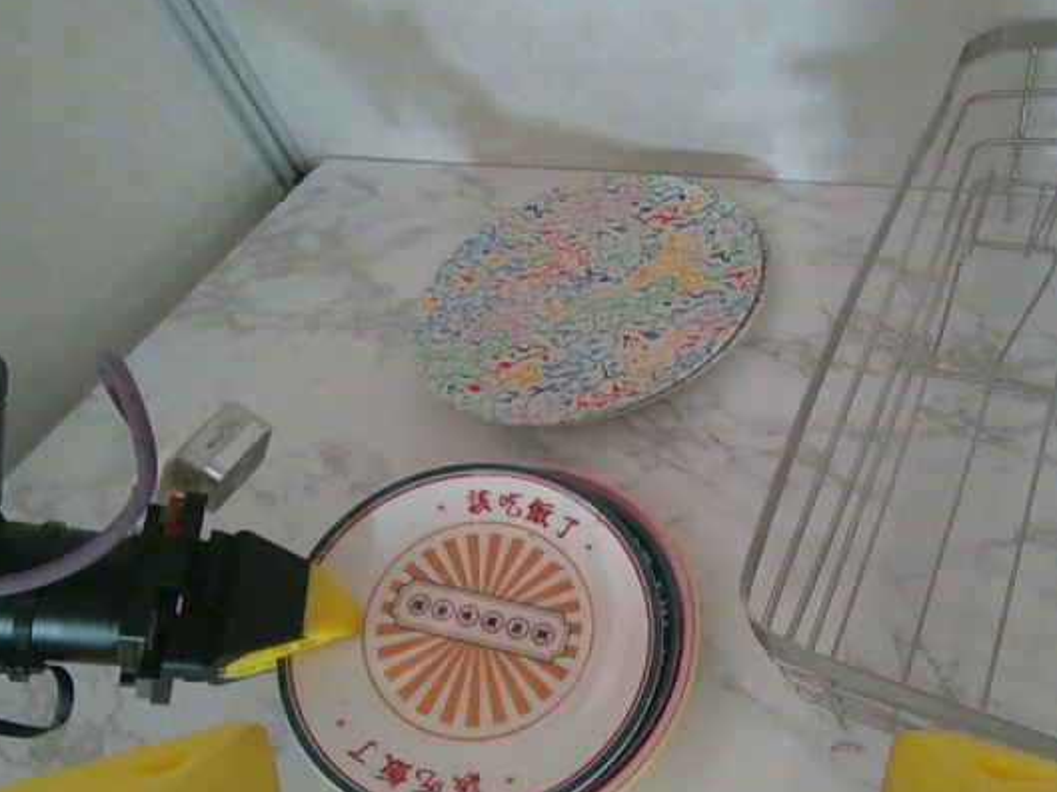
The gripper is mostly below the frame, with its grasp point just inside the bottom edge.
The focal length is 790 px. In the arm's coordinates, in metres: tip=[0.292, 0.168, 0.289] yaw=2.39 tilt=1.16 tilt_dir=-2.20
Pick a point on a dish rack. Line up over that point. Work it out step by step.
Dish rack: pixel (982, 557)
Spot straight below the gripper: below the image
Error right in the image ≈ 0.126 m
Error up in the image ≈ 0.181 m
Image right, in the arm's axes = (cos(yaw), sin(yaw)) = (cos(2.39), sin(2.39)) = (-0.731, 0.683)
Image up, in the arm's axes = (-sin(yaw), cos(yaw)) = (-0.683, -0.731)
Move = error right × image right + error up × image up = 0.126 × (-0.731, 0.683) + 0.181 × (-0.683, -0.731) = (-0.216, -0.046) m
Target = tip + move = (0.292, 0.168) + (-0.216, -0.046) = (0.076, 0.122) m
Distance to move = √((-0.216)² + (-0.046)²) = 0.221 m
Already lined up (within 0.02 m)? 0.221 ≥ 0.02, so no
